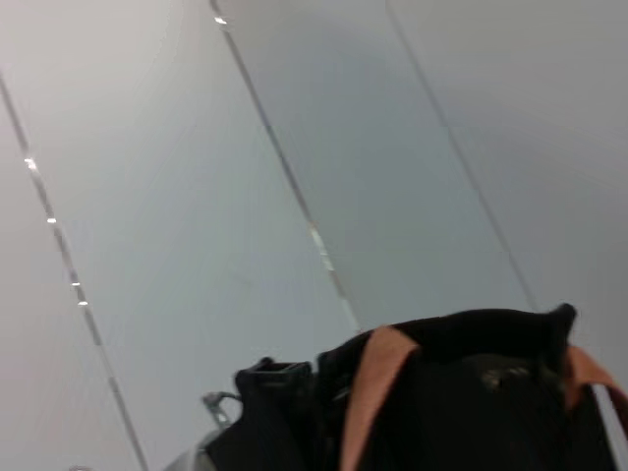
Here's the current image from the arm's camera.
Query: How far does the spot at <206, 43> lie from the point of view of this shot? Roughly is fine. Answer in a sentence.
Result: It's 107 centimeters away.
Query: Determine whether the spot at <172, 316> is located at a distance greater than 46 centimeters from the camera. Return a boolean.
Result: True
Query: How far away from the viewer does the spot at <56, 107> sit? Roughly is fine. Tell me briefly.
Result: Maybe 93 centimeters.
